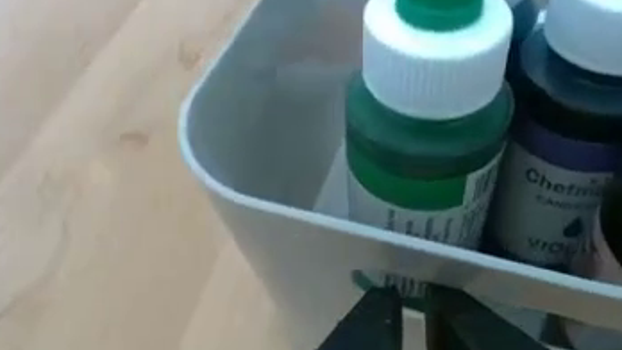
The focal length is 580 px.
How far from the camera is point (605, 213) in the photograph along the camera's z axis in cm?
10.3

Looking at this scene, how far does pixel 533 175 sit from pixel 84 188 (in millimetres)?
165

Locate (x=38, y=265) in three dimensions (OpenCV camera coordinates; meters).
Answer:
(-0.091, 0.031, 0.200)

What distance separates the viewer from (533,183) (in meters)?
0.120

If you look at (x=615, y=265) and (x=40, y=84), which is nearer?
(x=615, y=265)

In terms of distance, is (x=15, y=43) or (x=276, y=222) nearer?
(x=276, y=222)

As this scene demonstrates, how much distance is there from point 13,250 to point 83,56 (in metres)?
0.105

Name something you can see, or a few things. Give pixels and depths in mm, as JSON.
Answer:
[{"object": "grey tray", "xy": [311, 256], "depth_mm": 107}]

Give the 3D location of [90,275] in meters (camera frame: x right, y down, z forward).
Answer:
(-0.072, 0.033, 0.195)

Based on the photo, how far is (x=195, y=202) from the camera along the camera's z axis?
0.210 metres

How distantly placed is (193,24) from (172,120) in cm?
6.4

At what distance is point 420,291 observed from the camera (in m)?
0.104

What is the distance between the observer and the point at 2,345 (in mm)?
181

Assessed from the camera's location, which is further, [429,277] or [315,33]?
[315,33]

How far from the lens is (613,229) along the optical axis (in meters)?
0.099

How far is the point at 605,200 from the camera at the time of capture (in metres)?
0.103

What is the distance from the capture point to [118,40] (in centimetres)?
27.9

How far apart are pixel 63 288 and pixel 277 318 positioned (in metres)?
0.072
